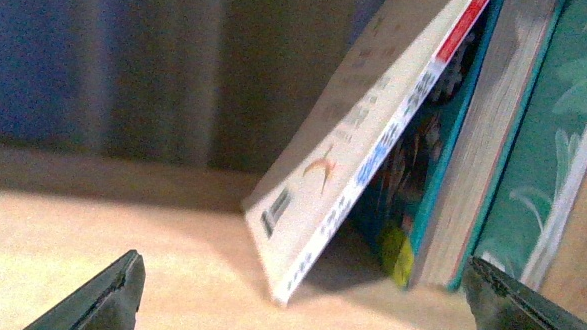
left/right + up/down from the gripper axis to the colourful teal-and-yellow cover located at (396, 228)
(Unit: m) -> Move the gripper 0.081 meters right and 0.093 meters down.
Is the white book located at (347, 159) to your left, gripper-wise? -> No
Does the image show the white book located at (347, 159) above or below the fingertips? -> In the image, the white book located at (347, 159) is above the fingertips.
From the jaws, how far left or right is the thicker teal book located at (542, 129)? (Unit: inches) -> Something like 5.3 inches right.
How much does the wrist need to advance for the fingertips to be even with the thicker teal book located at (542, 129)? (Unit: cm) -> About 11.5 centimeters along the axis.
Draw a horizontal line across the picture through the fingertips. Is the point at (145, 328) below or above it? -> The point at (145, 328) appears below the fingertips in the picture.
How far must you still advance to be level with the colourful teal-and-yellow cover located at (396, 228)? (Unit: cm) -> 14.4 centimeters ahead.
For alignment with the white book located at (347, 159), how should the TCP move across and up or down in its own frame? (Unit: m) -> In the tool frame, pointing the fingers straight at the white book located at (347, 159) calls for a shift of 0.037 meters right and 0.029 meters down.
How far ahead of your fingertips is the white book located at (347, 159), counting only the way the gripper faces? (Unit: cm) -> Estimated 12.1 centimeters.
